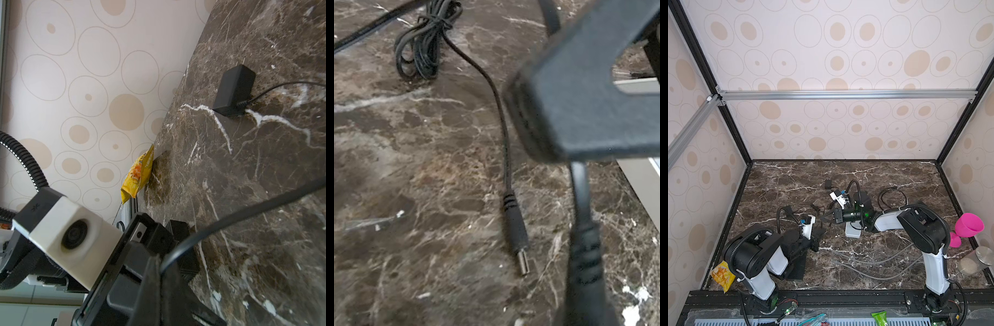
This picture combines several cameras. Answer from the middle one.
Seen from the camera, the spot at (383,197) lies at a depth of 16.7 centimeters.
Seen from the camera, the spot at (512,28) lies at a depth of 25.4 centimeters.
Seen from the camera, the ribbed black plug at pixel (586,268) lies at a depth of 7.4 centimeters.
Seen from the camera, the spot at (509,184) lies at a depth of 17.7 centimeters.
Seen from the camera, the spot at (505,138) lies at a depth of 19.6 centimeters.
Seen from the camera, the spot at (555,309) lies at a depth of 15.5 centimeters.
